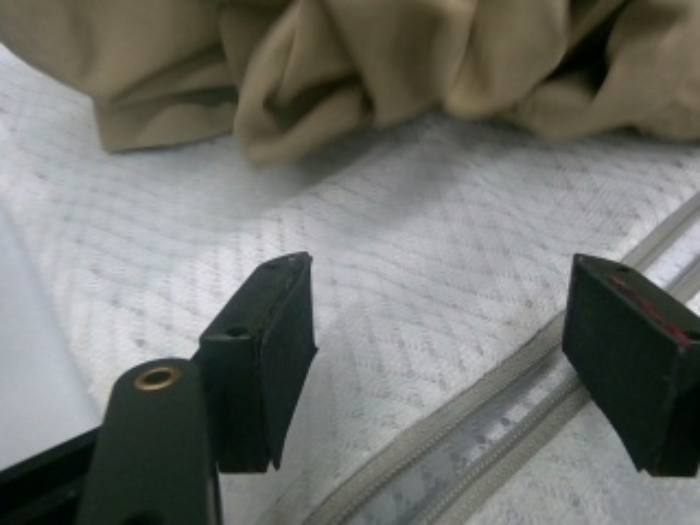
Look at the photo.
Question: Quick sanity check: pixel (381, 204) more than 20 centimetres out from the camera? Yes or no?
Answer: no

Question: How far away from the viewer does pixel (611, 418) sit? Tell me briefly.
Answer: The camera sees pixel (611, 418) at a depth of 7.5 centimetres.

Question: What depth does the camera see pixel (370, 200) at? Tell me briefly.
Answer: The depth of pixel (370, 200) is 14.0 centimetres.

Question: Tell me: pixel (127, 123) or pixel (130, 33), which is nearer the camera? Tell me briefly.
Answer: Of pixel (127, 123) and pixel (130, 33), the camera is closer to pixel (130, 33).

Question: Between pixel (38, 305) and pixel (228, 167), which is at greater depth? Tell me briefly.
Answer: Between pixel (38, 305) and pixel (228, 167), the object deeper in the scene is pixel (228, 167).

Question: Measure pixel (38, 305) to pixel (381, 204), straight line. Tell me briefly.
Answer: The direct distance between pixel (38, 305) and pixel (381, 204) works out to 9.5 centimetres.

